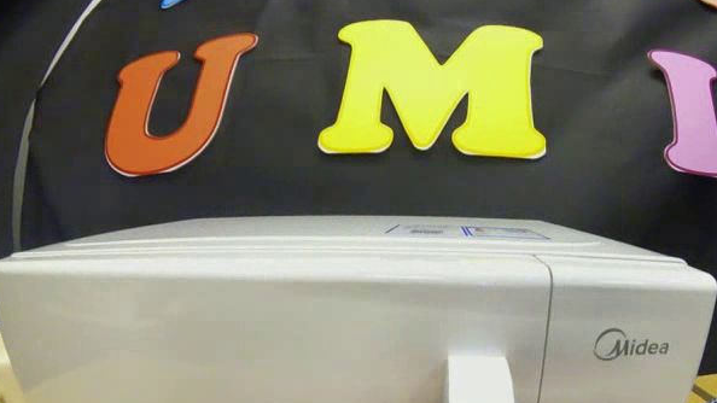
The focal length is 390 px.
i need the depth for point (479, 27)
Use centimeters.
57.2 centimetres
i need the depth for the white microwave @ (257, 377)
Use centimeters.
11.4 centimetres
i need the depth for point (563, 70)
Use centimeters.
53.4 centimetres
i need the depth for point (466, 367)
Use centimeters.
9.8 centimetres
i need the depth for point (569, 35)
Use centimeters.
54.0 centimetres
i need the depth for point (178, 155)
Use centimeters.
60.0 centimetres
